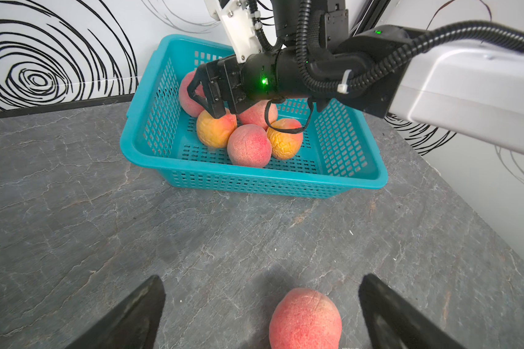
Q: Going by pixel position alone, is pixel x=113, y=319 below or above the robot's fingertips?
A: below
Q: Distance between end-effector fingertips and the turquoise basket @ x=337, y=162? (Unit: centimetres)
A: 32.6
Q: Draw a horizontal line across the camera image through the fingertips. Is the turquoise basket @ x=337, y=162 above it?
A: yes
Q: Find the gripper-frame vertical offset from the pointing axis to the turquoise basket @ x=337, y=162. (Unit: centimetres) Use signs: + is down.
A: 7.8
